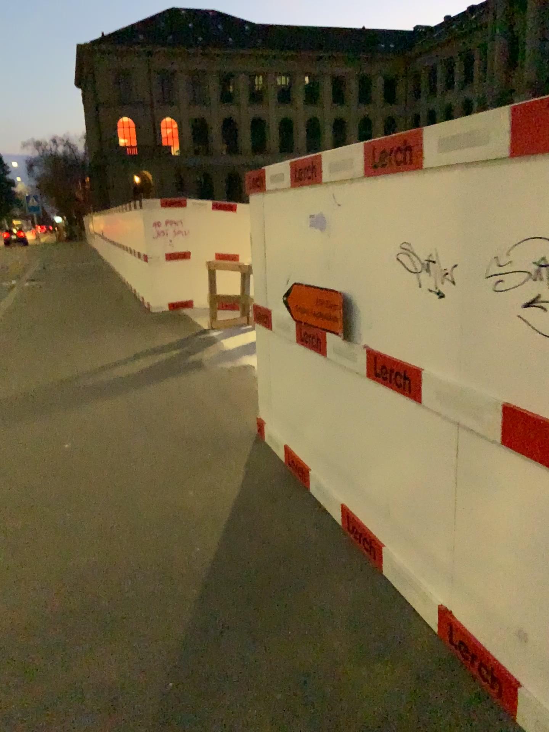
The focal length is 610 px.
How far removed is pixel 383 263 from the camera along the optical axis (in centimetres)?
278

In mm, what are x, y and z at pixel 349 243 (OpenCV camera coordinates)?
(382, -581, 3082)

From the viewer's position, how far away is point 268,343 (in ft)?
14.8

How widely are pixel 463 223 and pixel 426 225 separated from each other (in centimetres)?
25

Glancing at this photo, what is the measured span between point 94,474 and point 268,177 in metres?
2.48

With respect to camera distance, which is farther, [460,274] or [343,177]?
[343,177]

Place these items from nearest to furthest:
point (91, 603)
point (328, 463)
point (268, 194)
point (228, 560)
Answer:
point (91, 603)
point (228, 560)
point (328, 463)
point (268, 194)

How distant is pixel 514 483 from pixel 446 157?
3.83 ft

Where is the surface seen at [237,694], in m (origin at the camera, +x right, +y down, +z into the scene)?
(-0.14, 1.31, 2.37)

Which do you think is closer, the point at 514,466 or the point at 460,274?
the point at 514,466

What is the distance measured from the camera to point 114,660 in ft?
8.48

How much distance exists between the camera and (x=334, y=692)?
2354 millimetres

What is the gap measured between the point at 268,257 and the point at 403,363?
1.86 m

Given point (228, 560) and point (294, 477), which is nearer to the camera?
point (228, 560)

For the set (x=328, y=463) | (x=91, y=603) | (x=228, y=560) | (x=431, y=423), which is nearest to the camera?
(x=431, y=423)

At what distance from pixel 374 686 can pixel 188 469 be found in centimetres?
239

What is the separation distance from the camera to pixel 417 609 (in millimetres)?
2746

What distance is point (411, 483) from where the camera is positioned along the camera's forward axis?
275cm

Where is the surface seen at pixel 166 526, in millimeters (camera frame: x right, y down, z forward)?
(-650, 1018, 3688)

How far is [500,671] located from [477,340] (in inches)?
47.8

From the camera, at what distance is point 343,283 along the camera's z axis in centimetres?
323

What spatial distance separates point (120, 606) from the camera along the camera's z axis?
116 inches

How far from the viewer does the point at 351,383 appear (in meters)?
3.26
